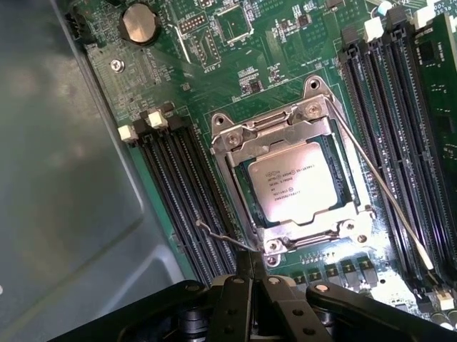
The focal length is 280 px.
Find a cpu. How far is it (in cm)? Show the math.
Position in the image: (293, 182)
Edge pixels: (257, 199), (330, 172)
Apparent span = sqrt((330 - 257)^2 + (199 - 172)^2) = 78 px
Actual span ≈ 4.3 cm
Distance from the camera = focal length * actual span / apparent span = 280 * 4.3 / 78 = 15.4 cm
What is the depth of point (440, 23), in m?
0.111
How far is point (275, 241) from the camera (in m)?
0.171
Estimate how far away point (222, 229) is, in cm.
18.1
